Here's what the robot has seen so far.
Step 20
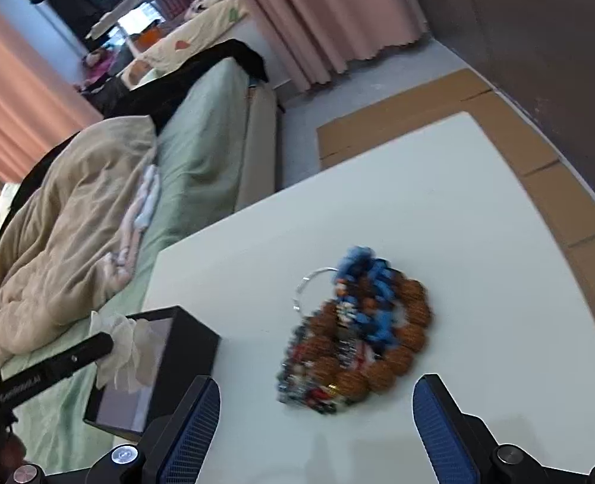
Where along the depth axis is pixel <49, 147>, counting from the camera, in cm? about 183.2 cm
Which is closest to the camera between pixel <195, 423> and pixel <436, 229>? pixel <195, 423>
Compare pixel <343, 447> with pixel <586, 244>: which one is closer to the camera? pixel <343, 447>
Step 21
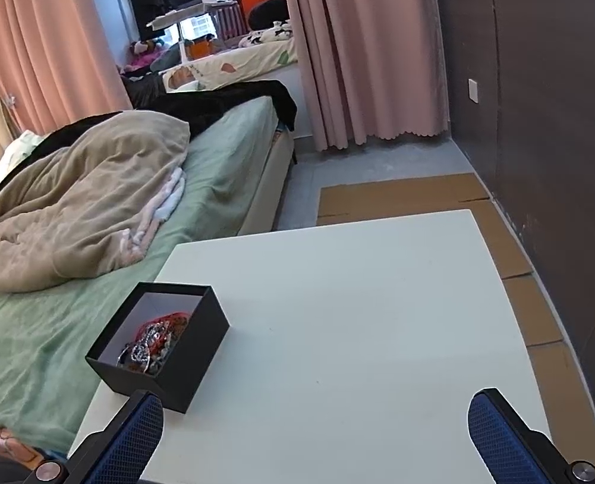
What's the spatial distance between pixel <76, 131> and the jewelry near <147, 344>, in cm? about 87.0 cm
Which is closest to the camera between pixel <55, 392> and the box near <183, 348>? the box near <183, 348>
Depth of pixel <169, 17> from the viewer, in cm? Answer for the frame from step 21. about 170.8 cm
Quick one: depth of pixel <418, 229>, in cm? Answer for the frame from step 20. about 29.1 cm
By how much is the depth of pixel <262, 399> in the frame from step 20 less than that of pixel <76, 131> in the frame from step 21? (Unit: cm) 64.1 cm
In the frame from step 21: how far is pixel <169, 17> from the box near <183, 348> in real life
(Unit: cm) about 206.6 cm
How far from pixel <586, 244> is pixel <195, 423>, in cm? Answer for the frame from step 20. about 82.2 cm
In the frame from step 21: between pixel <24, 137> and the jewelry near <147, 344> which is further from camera pixel <24, 137>
